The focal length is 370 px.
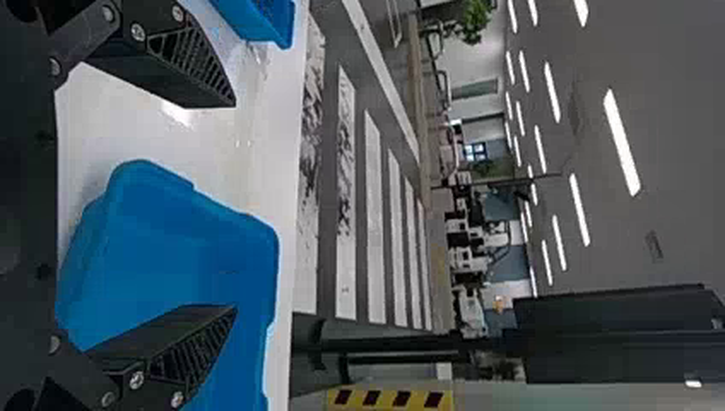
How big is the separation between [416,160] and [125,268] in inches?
271.26

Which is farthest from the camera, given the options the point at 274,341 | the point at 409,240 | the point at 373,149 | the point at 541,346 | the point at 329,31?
the point at 409,240

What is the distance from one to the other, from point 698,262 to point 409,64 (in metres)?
5.891

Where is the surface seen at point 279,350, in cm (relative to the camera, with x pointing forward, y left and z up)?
(60.0, 14.4, -23.7)

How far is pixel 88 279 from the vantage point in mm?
257

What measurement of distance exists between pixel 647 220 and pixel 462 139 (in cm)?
542.8

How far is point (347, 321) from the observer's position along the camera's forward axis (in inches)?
112.87

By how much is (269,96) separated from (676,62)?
3.794 m

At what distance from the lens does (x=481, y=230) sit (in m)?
9.816

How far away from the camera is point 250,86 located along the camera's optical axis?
620 millimetres

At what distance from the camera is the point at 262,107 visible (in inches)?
25.49

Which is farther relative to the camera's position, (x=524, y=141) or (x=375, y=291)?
(x=524, y=141)

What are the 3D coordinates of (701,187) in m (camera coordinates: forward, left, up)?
(2.911, -2.636, 0.129)

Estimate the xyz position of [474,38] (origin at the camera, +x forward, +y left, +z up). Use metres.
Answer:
(8.190, -2.351, 3.661)

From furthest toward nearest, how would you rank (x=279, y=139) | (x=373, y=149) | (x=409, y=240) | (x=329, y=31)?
(x=409, y=240), (x=373, y=149), (x=329, y=31), (x=279, y=139)

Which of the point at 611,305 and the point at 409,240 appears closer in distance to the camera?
the point at 611,305

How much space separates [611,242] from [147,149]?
5774mm

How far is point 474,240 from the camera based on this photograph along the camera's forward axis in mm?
9896

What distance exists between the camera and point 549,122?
6871 mm

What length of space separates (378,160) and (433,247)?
3.631 meters

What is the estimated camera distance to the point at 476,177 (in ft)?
29.338

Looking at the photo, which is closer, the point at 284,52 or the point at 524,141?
the point at 284,52

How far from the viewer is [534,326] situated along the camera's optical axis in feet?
4.833
